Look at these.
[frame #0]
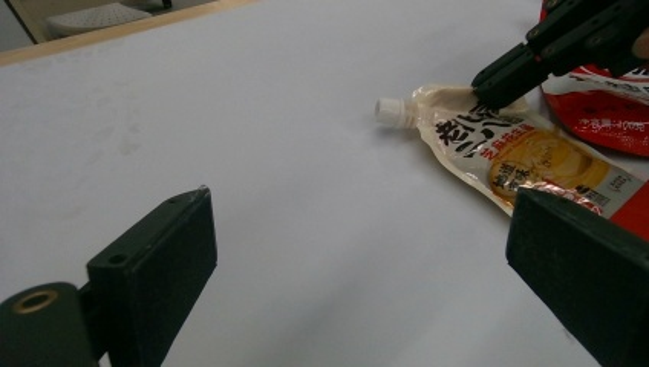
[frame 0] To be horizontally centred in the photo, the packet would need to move left.
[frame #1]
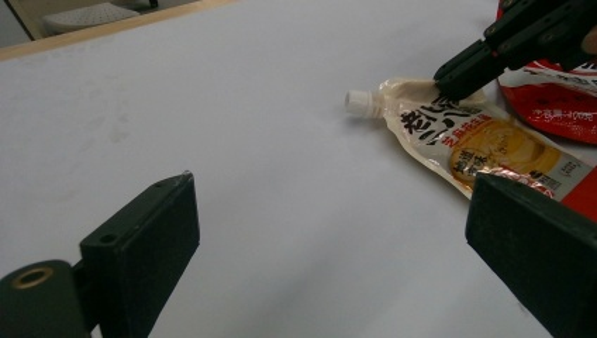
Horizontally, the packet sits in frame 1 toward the right.
